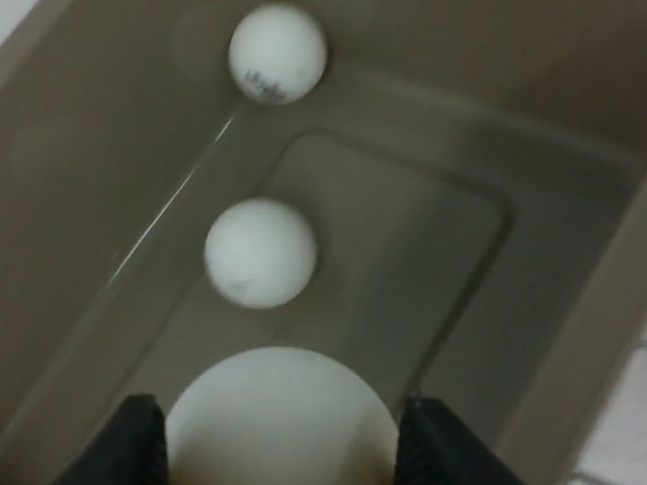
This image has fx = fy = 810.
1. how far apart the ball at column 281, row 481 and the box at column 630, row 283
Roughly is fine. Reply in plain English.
approx 10 centimetres
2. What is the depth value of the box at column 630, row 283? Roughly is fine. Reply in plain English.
About 18 centimetres from the camera.
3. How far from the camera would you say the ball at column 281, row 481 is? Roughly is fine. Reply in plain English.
About 11 centimetres from the camera.
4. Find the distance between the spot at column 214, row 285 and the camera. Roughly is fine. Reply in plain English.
32 centimetres or so.
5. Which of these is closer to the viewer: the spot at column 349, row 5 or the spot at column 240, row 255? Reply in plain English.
The spot at column 240, row 255 is the nearer one.
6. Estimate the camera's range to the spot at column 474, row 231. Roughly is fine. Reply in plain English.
Its depth is about 30 centimetres.
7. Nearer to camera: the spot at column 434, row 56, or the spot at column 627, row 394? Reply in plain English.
Going with the spot at column 627, row 394.
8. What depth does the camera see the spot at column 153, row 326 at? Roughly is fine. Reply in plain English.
About 32 centimetres.
